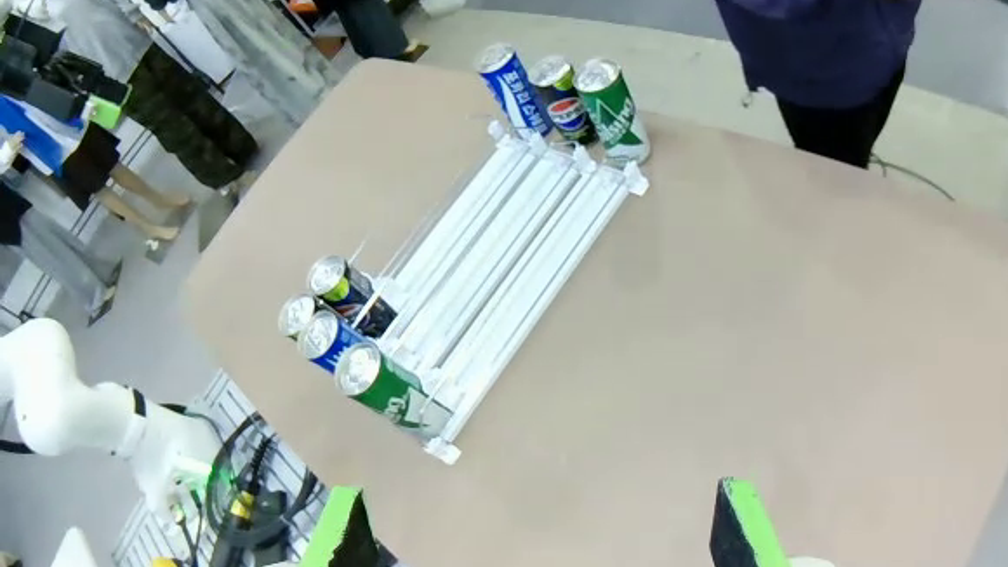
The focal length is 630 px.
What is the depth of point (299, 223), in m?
0.946
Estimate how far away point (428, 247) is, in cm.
78.9
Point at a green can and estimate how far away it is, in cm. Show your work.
Location: (369, 376)
Edge pixels: (378, 411), (408, 371)
Apparent size = √((408 − 378)² + (411 − 371)²) = 50 px
Physical size ≈ 4.7 cm
Distance = focal length × physical size ÷ apparent size = 630 × 4.7 ÷ 50 = 59.2 cm
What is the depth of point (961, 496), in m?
0.434
